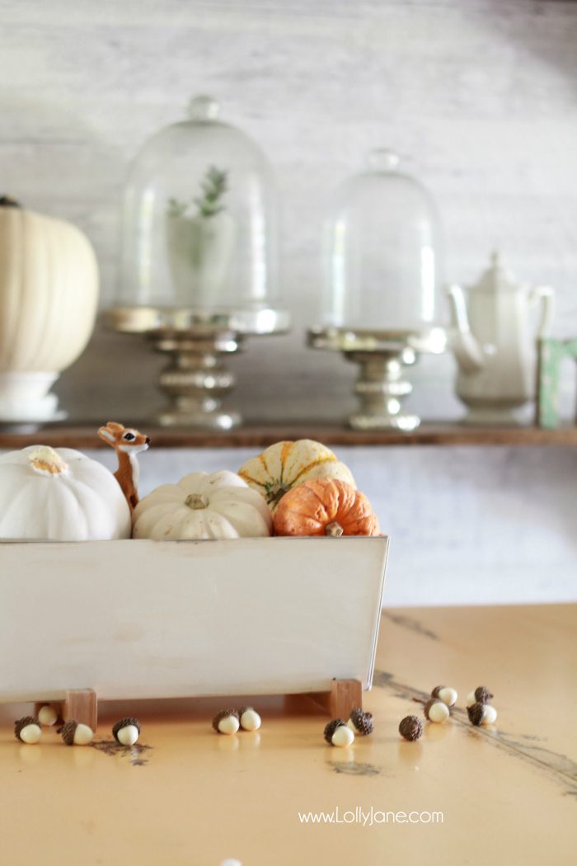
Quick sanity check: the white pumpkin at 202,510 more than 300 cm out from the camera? Nope.
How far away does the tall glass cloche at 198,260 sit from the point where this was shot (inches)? 84 in.
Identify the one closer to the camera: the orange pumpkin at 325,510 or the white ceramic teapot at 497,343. The orange pumpkin.
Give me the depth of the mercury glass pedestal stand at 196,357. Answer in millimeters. 2137 mm.
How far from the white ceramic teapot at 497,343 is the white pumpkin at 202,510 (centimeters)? 104 cm.
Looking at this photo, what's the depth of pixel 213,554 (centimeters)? 129 cm.
